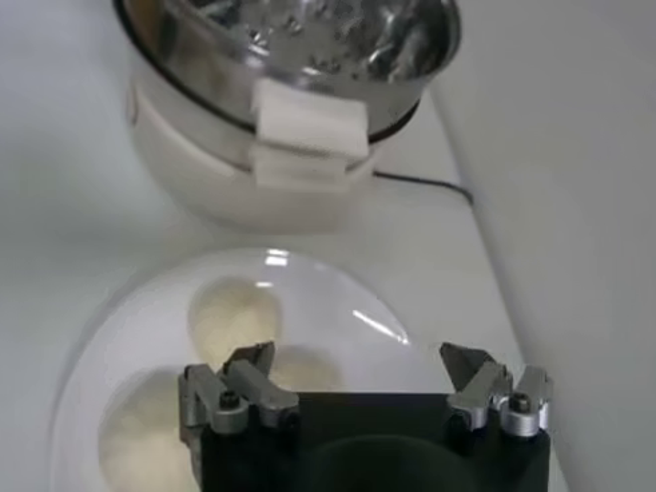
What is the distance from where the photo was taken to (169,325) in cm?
38.2

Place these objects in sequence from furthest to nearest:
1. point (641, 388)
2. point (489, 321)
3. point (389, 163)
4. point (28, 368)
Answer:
point (389, 163)
point (489, 321)
point (641, 388)
point (28, 368)

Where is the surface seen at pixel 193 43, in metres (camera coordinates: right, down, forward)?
(-0.090, -0.135, 0.294)

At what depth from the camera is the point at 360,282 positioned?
1.584 feet

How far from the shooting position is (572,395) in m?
0.461

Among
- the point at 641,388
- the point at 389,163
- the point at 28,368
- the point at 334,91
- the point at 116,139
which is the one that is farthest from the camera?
the point at 389,163

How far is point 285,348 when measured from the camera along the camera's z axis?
1.357ft

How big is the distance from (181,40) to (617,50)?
16.55 inches

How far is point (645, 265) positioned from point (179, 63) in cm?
43.7

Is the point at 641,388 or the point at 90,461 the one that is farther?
the point at 641,388

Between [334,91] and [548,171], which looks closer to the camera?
[334,91]

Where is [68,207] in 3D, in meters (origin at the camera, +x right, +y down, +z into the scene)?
(-0.244, -0.036, 0.416)

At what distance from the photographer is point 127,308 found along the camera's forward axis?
0.368 m

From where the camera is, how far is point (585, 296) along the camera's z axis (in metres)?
0.450

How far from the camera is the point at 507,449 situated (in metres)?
0.138

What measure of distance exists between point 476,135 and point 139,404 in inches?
21.14

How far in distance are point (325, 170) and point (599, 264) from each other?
1.000 feet

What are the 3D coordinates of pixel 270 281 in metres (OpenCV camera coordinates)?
(-0.056, 0.035, 0.432)

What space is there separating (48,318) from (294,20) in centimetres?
35.0

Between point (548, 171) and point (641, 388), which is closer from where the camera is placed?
point (641, 388)

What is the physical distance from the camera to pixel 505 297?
0.545 meters

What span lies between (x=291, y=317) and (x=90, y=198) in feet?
0.744

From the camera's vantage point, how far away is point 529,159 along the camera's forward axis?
52.8cm
